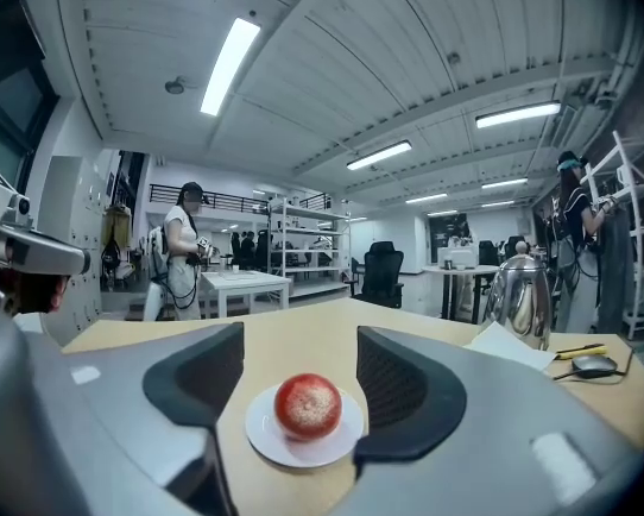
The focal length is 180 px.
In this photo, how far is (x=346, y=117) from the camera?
2078 millimetres

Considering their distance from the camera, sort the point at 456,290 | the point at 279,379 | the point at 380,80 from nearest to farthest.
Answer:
the point at 279,379 → the point at 380,80 → the point at 456,290

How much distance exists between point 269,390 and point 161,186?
28.211 feet

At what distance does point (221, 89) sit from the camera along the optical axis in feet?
3.55

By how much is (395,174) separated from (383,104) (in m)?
2.31

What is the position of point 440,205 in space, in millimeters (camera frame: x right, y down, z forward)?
(3327, -1393, 4473)

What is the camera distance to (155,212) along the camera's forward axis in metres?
5.49

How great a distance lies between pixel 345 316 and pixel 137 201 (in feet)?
26.53

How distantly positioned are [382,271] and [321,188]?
299.9cm

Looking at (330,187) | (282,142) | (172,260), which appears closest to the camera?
(172,260)

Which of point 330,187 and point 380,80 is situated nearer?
point 380,80

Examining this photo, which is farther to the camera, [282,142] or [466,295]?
[282,142]

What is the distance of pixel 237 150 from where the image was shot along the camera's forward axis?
8.921 ft

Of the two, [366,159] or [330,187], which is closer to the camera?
[366,159]

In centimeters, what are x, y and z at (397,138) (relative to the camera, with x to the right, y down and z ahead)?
(131.5, -195.7, 254.9)

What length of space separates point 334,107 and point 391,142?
4.239 feet

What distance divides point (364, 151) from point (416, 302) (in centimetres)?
291.7

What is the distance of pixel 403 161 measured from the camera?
332.6cm

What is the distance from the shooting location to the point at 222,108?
5.342ft

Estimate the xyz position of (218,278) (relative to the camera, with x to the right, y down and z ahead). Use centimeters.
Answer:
(-81.2, 17.8, 127.8)

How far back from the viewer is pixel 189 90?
1227mm

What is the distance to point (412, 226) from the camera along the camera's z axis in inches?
182.26

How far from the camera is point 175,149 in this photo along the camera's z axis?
2.13 meters
